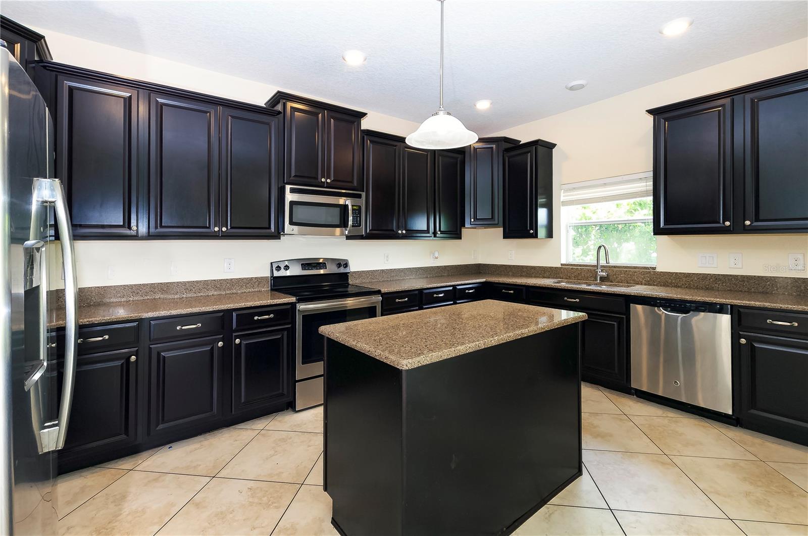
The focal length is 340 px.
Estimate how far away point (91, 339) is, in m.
1.926
